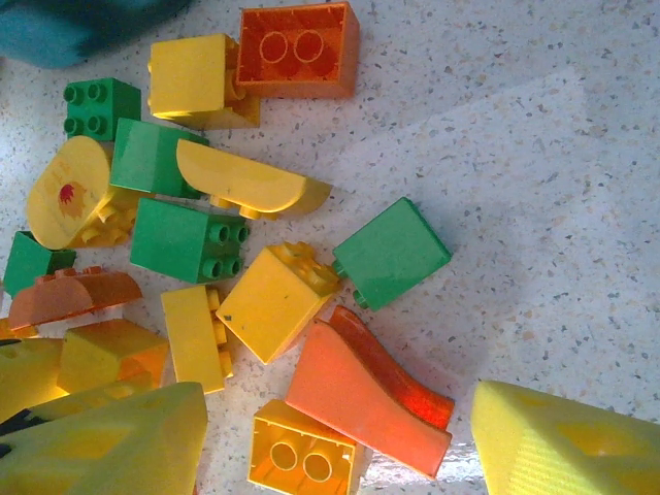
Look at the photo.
<question>Horizontally in the photo, is the path from the green block near 395,252 to the green brick near 97,102 to the right or to the left?</question>
<answer>left</answer>
<question>In the wrist camera image, which vertical direction is the green block near 395,252 from the square yellow brick near 196,95? Reply with down or up.</question>
<answer>down</answer>
<question>If we drive the gripper forward 0.3m, do the fingertips go past the point where they'd be even with the green brick near 97,102? Reply YES or NO.</question>
<answer>YES</answer>
